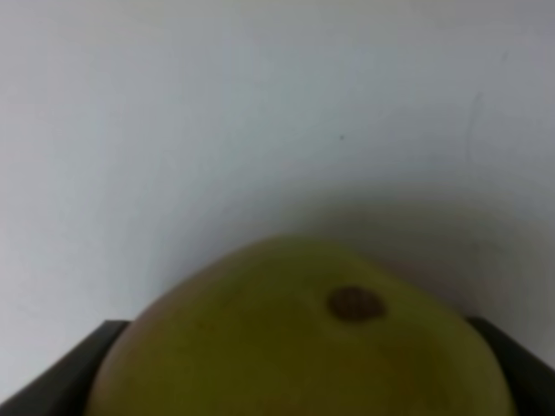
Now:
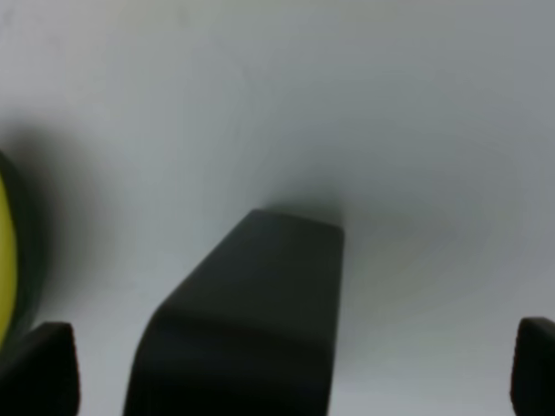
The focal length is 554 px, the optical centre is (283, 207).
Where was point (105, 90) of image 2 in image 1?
out of view
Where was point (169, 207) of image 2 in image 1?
out of view
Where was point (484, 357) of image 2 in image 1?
out of view
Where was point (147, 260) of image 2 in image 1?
out of view
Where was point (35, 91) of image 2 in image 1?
out of view
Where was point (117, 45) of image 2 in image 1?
out of view
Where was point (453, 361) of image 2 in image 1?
out of view
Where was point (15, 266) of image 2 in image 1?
out of view
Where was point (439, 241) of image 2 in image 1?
out of view
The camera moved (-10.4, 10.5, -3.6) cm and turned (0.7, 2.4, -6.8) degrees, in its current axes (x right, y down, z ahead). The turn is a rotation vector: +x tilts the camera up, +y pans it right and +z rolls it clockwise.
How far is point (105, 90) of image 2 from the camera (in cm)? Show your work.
In image 1: out of view, so can't triangulate
Depth ≈ 19.8 cm
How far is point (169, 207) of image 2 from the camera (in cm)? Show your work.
In image 1: out of view, so can't triangulate
Depth ≈ 20.3 cm
